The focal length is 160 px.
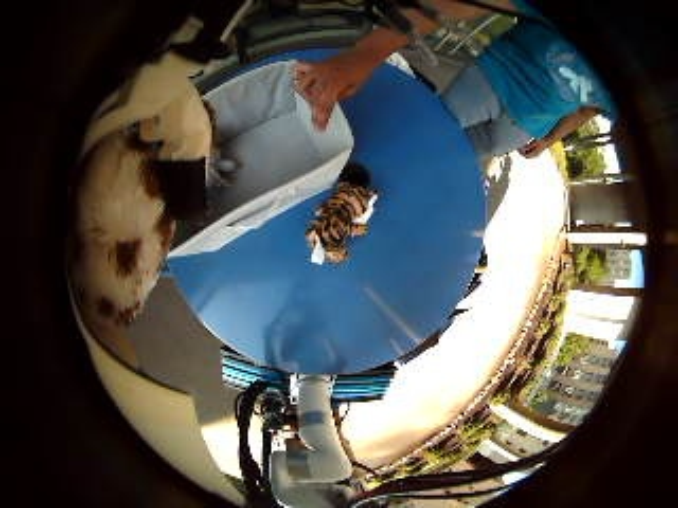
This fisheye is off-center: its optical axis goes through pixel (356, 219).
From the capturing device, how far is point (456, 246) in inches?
17.91

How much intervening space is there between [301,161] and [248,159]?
0.111 meters

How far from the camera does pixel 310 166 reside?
0.972ft

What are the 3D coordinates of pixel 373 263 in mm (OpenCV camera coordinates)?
(50, 71, 382)

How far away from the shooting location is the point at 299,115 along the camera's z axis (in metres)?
0.287

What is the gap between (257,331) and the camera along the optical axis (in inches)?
12.12

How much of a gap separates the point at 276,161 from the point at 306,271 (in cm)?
24.1

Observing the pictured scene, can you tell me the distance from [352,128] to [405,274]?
1.333 feet

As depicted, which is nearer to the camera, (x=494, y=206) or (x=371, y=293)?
(x=371, y=293)

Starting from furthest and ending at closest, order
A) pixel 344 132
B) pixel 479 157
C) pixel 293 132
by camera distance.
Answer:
pixel 479 157 → pixel 293 132 → pixel 344 132

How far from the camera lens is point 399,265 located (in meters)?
0.400

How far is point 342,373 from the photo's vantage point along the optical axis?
1.197 feet

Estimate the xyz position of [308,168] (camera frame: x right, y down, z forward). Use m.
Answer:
(-0.089, -0.131, 0.295)

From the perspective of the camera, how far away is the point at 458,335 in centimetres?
145.2

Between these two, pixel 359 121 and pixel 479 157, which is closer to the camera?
pixel 359 121

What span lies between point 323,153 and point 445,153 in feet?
1.350

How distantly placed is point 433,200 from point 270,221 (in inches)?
17.00

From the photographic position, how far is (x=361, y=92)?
1.194 ft

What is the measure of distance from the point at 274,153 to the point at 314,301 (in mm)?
334

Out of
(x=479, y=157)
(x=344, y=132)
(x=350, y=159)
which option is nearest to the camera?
(x=344, y=132)

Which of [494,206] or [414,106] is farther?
[494,206]

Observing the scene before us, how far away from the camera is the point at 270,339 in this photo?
0.316 m

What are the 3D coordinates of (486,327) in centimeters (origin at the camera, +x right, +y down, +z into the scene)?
(190.1, 132.0, 161.8)
